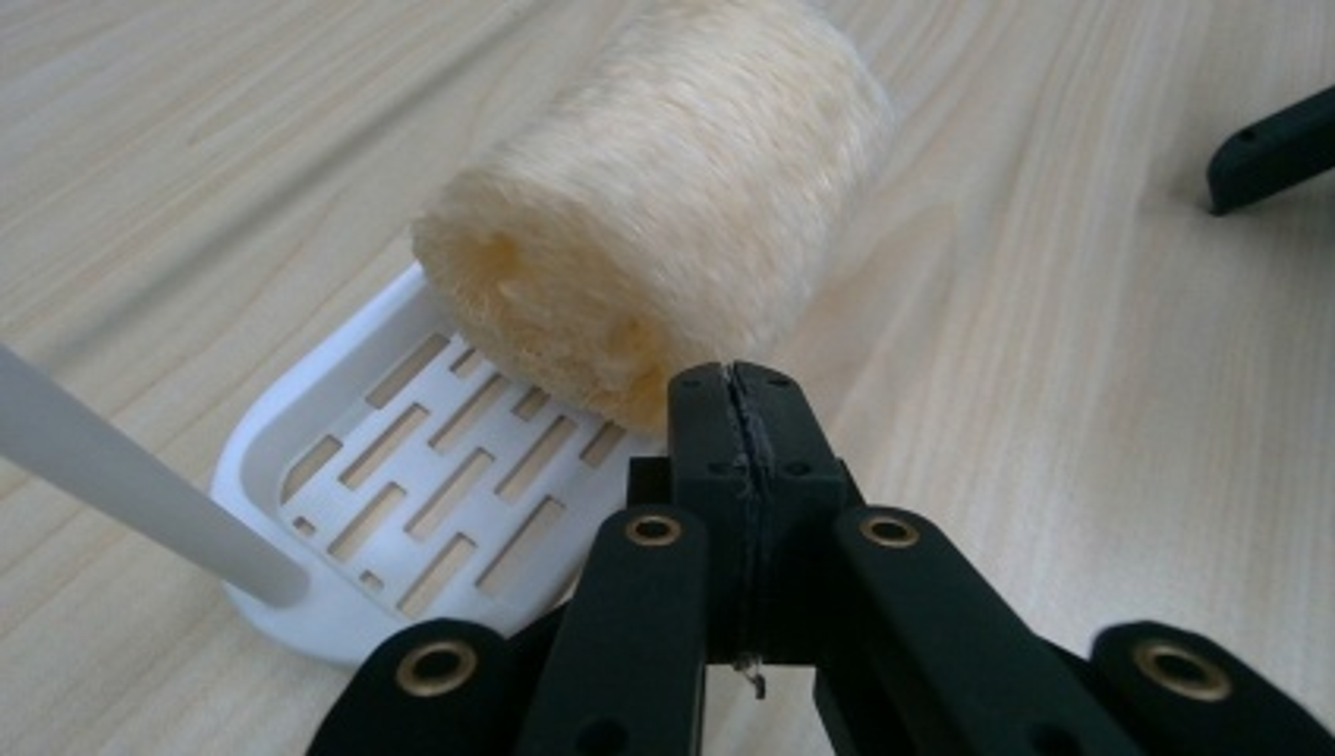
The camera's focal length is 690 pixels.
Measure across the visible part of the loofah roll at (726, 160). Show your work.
Actual size ≈ 9.1 cm
Edges: (498, 361), (856, 47)
Size in the image = √((856 - 498)² + (361 - 47)²) = 476 px
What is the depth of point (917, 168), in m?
0.202
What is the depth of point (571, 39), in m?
0.221
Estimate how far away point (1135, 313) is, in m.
0.176
